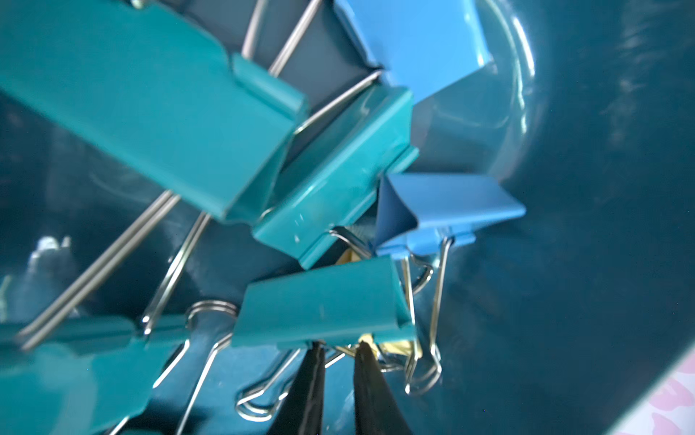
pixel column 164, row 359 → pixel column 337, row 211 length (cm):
7
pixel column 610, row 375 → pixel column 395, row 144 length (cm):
8
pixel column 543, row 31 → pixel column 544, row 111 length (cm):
2
